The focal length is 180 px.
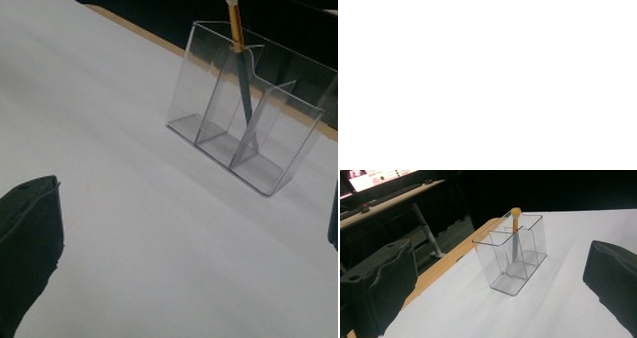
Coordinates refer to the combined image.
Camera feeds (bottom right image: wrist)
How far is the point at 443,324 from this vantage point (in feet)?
0.972

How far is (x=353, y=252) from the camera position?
4.524 feet

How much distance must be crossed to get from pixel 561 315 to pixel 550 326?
2.4 cm

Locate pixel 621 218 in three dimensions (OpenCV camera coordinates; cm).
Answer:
(29.9, -8.1, 40.5)

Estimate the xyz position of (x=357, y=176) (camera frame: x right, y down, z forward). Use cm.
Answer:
(-99.2, -58.7, 134.7)

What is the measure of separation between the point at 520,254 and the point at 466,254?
248 millimetres

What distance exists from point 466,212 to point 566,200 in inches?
73.79

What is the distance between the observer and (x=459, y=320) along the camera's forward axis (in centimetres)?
29.5

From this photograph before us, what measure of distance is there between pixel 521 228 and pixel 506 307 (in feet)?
0.415

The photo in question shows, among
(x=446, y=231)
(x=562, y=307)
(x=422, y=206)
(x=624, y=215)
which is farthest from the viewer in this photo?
(x=446, y=231)

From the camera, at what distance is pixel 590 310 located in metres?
0.243

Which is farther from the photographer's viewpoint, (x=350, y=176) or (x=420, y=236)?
(x=420, y=236)

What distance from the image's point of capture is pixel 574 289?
28.0 cm

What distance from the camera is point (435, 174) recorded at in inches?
86.84

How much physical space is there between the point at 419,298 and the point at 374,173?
1.508 metres

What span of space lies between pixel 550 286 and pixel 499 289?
86mm

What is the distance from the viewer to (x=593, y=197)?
0.934 metres

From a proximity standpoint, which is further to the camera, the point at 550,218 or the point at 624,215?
the point at 550,218

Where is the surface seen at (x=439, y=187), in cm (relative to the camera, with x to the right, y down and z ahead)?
(-33.9, -45.6, 124.1)

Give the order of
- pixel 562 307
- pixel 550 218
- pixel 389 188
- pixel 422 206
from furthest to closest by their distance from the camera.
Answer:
pixel 422 206
pixel 389 188
pixel 550 218
pixel 562 307

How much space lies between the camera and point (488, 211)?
4.700ft

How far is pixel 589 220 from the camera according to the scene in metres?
0.436
